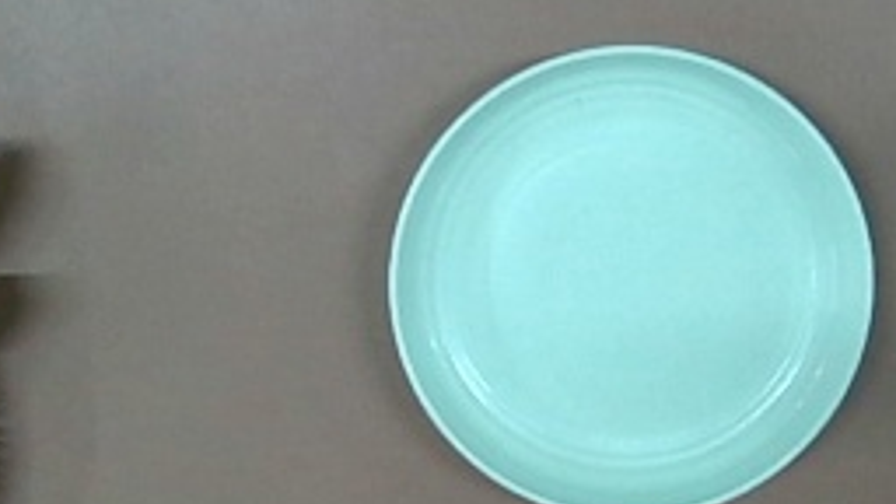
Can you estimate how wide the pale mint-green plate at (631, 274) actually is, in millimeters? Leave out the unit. 198
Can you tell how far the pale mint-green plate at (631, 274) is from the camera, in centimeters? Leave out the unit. 57.9
